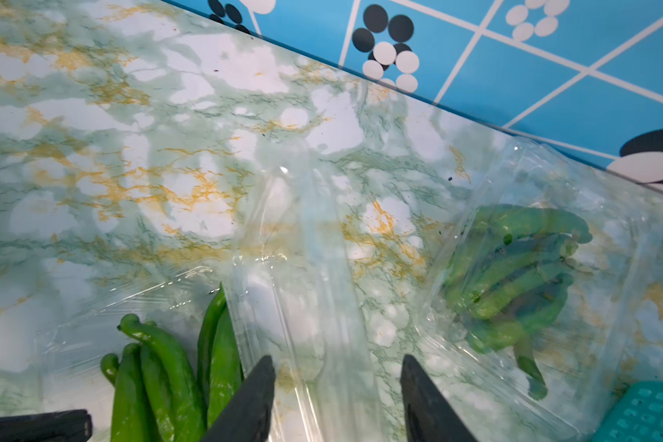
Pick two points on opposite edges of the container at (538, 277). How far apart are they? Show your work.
Physical size ≈ 24.8 cm
Edge pixels: (495, 393), (592, 170)
Size in pixels = sqrt((592 - 495)^2 + (393 - 170)^2) = 243 px
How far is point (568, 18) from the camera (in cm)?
19.8
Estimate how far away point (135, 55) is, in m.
0.276
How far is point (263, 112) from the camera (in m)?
0.273
